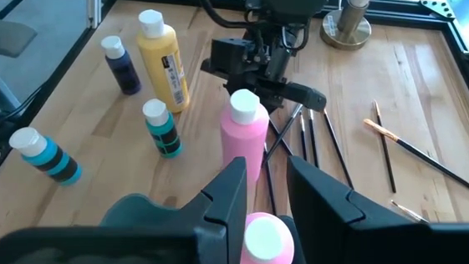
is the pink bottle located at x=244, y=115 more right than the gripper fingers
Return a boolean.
False

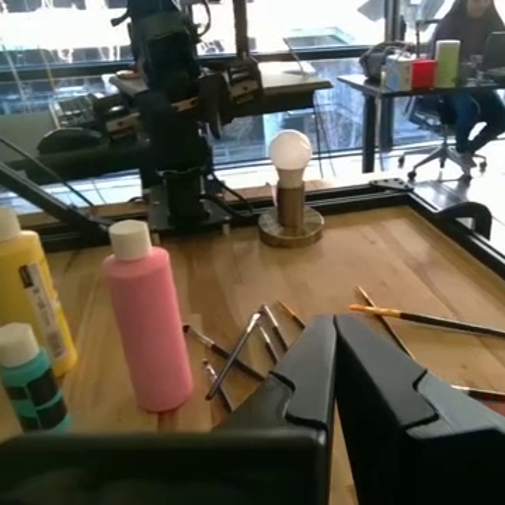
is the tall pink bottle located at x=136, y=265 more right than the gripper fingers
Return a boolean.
False

